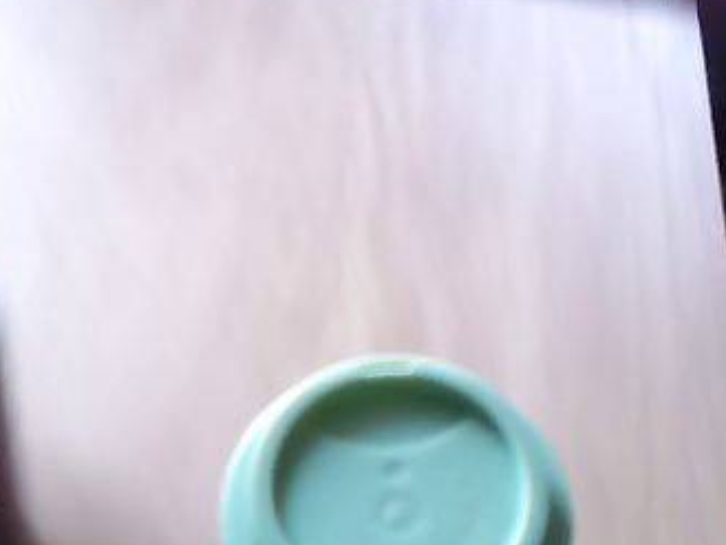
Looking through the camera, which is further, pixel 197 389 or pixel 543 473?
pixel 197 389

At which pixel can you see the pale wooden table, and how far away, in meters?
[294,162], 0.303 meters

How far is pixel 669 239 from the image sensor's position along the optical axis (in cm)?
29.2

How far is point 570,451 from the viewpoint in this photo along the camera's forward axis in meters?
0.230

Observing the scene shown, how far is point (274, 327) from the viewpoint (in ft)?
0.823

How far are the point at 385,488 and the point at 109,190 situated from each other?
8.01 inches

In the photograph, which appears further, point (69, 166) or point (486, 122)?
point (486, 122)

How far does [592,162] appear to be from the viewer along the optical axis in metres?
0.317

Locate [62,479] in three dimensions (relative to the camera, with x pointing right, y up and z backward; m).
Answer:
(-0.064, -0.044, -0.210)

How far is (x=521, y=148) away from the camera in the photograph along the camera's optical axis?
319 mm

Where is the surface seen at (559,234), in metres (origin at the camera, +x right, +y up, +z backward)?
(0.056, 0.011, -0.289)

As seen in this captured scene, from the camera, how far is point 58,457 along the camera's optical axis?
21.5cm

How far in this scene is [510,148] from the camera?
0.319 meters

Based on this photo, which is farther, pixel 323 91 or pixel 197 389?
pixel 323 91

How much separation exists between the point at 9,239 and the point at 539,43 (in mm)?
201

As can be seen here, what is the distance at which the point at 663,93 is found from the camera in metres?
0.350

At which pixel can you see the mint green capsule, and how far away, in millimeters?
(398,513), 98 millimeters

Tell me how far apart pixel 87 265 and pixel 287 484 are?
6.89 inches
